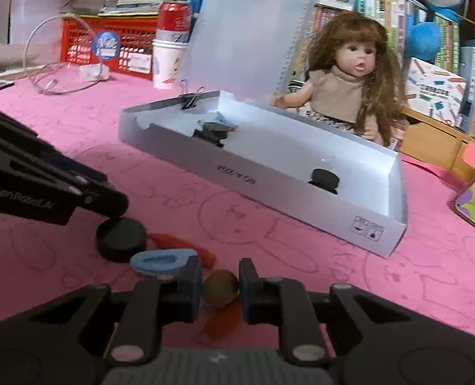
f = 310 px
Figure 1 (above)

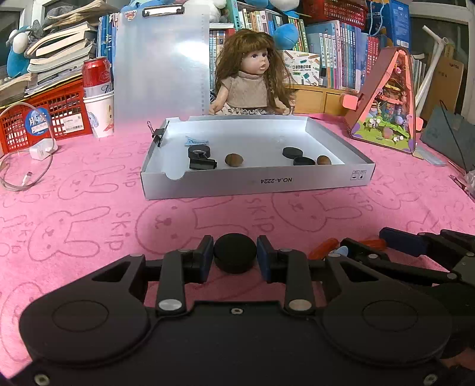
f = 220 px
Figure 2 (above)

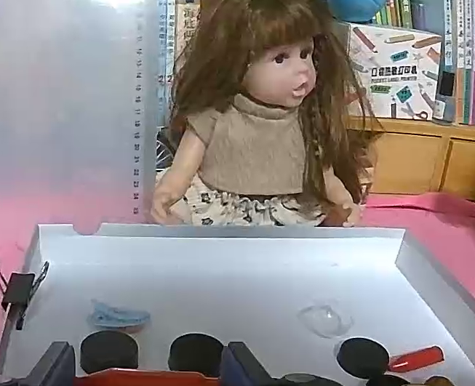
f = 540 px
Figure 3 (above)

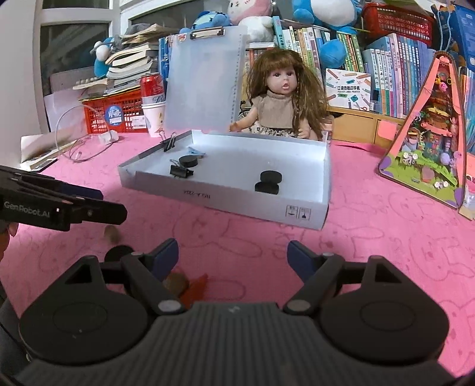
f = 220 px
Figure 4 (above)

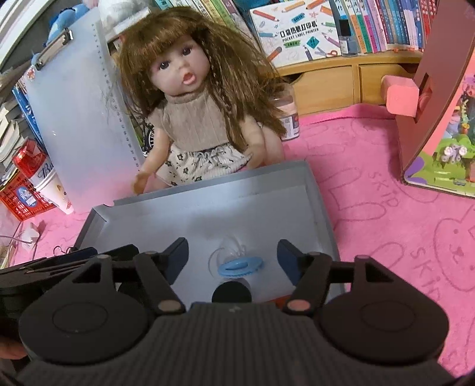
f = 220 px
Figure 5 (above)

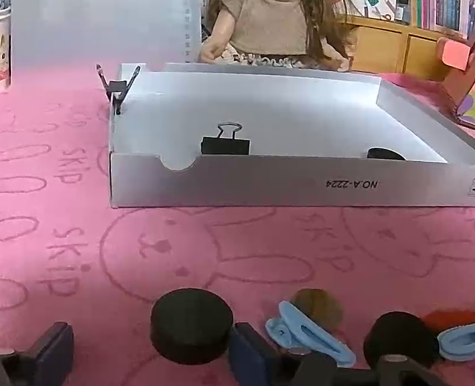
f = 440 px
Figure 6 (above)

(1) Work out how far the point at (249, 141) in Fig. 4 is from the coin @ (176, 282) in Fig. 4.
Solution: 346 millimetres.
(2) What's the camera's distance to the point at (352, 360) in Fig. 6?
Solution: 162 millimetres.
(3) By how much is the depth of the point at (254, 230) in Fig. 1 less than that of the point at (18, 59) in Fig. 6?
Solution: 201 millimetres.
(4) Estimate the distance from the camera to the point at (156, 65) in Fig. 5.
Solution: 196 millimetres.
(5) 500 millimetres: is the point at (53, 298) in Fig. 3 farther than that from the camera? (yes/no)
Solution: No.
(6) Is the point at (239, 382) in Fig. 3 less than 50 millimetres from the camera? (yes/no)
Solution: No.
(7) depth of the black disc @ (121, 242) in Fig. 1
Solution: 181 millimetres.
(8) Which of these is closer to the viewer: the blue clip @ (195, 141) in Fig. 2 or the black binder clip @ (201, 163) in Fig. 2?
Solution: The black binder clip.
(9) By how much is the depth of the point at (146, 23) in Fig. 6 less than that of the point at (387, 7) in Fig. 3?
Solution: 125 millimetres.
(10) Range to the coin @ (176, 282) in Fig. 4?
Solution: 160 millimetres.
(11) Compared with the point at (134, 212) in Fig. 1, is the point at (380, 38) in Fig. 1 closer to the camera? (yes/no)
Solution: No.
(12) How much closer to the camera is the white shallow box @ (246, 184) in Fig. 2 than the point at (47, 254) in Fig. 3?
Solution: 139 millimetres.
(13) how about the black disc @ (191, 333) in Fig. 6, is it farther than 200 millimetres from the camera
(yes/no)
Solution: No.
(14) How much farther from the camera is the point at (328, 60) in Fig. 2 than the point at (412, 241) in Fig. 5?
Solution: 388 millimetres.
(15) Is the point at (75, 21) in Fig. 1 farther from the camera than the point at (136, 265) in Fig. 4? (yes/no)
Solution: Yes.
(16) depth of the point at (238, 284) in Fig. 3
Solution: 396 millimetres.
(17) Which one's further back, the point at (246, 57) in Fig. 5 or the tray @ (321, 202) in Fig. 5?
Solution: The point at (246, 57) in Fig. 5.
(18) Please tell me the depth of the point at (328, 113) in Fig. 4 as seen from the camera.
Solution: 453 millimetres.
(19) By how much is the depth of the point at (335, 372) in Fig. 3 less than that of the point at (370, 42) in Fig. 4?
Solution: 128 millimetres.
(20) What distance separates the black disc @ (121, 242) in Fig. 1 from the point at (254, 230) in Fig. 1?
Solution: 104 millimetres.
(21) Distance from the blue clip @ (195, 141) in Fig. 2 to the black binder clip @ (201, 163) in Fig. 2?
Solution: 88 millimetres.
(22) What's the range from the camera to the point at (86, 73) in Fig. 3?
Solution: 437 millimetres.
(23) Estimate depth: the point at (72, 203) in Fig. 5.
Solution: 362 millimetres.
